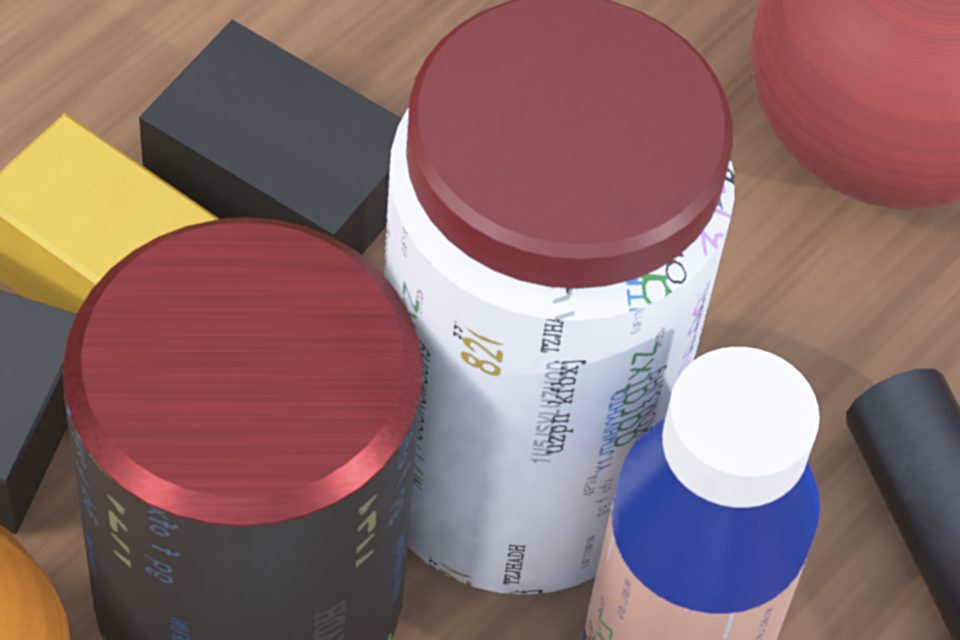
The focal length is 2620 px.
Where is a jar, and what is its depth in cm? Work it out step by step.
Location: (550, 272)
Endpoints: (393, 286), (707, 305)
Size in the image = sqrt((707 - 393)**2 + (305 - 286)**2) = 315 px
Real size ~ 6.6 cm
Depth = focal length * real size / size in the image = 2620 * 6.6 / 315 = 54.9 cm
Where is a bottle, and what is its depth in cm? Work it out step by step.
Location: (712, 508)
Endpoints: (618, 482), (816, 527)
Size in the image = sqrt((816 - 618)**2 + (527 - 482)**2) = 203 px
Real size ~ 4.3 cm
Depth = focal length * real size / size in the image = 2620 * 4.3 / 203 = 55.5 cm
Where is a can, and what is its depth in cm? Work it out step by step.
Location: (244, 437)
Endpoints: (69, 428), (417, 428)
Size in the image = 417 - 69 = 348 px
Real size ~ 7.1 cm
Depth = focal length * real size / size in the image = 2620 * 7.1 / 348 = 53.5 cm
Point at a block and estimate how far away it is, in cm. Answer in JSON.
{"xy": [272, 140], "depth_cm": 67.1}
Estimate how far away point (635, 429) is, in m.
0.575
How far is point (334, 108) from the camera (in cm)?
67.8
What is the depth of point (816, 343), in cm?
67.9
